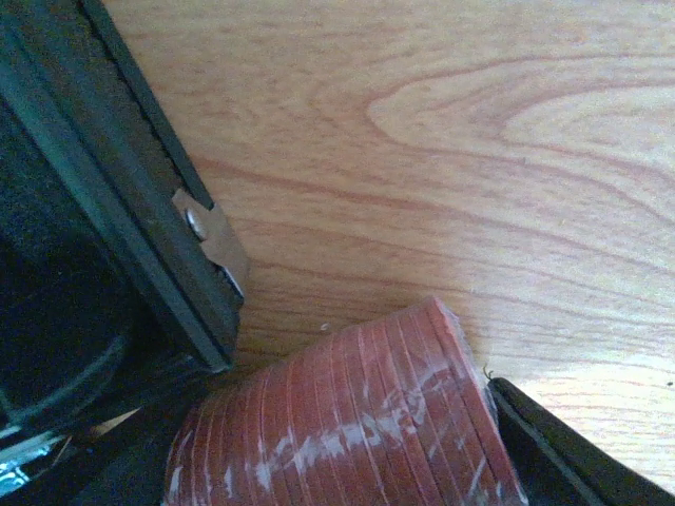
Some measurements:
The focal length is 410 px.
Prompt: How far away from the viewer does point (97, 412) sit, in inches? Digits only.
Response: 2.2

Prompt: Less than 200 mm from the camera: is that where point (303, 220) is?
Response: Yep.

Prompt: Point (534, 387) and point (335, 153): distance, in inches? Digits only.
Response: 3.0

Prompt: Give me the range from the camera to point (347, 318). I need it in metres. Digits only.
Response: 0.092

